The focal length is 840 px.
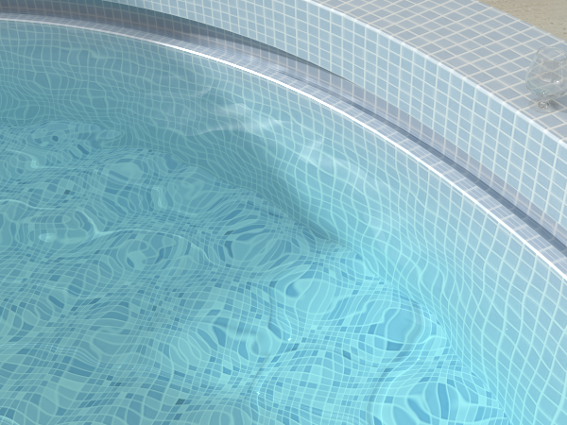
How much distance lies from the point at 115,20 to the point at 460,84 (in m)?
1.59

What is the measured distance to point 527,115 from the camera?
1.95 m

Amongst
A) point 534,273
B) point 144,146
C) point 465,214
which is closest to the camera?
point 534,273

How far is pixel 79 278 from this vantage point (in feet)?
6.77

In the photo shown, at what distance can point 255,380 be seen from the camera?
70.5 inches

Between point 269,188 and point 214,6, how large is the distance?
79 cm

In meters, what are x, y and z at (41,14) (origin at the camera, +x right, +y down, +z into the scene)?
(-0.95, -0.78, 3.28)

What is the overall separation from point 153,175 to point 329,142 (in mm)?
529

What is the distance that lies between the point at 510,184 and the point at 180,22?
4.91ft

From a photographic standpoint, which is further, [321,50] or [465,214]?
[321,50]

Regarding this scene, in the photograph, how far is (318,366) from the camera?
5.95ft

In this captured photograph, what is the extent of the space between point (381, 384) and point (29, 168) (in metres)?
1.26

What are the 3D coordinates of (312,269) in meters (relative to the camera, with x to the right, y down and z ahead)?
(0.07, 0.14, 2.06)

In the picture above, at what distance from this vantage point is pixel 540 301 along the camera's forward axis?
76.5 inches

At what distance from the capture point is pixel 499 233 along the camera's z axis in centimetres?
214

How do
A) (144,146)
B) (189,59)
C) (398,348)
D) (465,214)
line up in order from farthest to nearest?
(189,59) → (144,146) → (465,214) → (398,348)

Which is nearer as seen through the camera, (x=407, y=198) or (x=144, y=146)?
(x=407, y=198)

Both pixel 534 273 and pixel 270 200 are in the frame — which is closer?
pixel 534 273

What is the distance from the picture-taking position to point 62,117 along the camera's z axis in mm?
2663

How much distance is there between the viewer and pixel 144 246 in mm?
2153

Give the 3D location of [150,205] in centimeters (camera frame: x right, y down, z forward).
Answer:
(-36, -2, 229)

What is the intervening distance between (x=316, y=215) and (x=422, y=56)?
19.9 inches

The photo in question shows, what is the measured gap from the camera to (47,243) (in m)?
2.18
